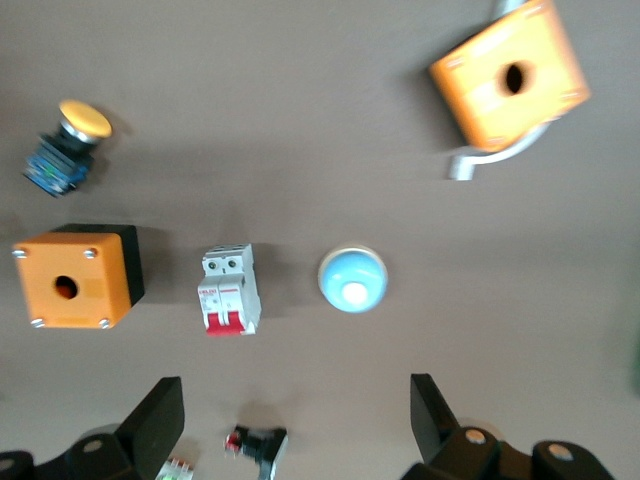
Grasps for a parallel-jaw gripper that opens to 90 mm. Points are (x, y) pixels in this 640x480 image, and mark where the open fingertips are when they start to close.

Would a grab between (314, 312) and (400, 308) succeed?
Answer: No

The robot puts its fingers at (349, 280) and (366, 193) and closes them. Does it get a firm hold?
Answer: No

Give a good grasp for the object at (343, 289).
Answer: [[308, 282], [396, 270]]

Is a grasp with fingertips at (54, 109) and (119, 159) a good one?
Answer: Yes

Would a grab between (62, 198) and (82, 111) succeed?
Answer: No

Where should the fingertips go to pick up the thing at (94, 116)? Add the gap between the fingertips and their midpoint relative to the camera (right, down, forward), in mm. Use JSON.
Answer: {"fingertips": [[46, 126], [103, 171]], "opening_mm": 59, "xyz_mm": [-221, -82, 343]}

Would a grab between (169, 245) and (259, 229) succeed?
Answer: No

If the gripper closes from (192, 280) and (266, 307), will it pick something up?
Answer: Yes

